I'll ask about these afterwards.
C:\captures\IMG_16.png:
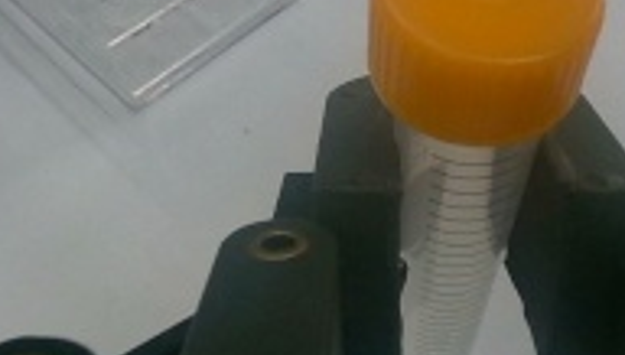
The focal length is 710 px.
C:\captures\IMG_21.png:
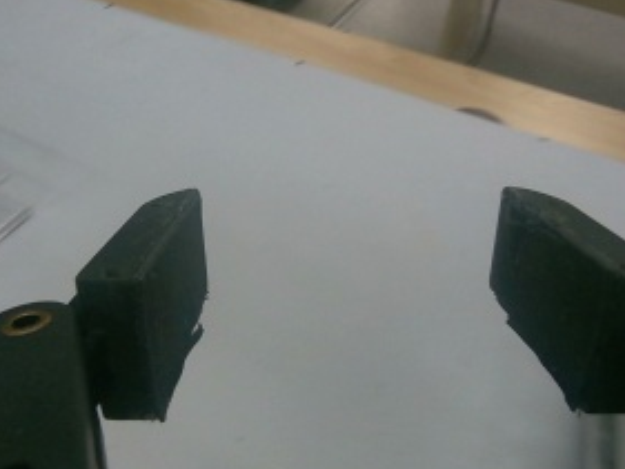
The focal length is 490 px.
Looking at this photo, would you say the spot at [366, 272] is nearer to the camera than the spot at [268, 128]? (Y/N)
Y.
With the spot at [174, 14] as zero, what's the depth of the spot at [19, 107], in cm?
-13.7
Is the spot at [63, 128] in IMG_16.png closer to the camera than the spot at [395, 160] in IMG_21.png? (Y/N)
Y.
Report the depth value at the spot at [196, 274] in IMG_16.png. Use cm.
22.6
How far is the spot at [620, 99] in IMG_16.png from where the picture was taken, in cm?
24.6
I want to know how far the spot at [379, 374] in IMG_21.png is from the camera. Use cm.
23.4
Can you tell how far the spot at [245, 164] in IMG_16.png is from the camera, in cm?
24.7
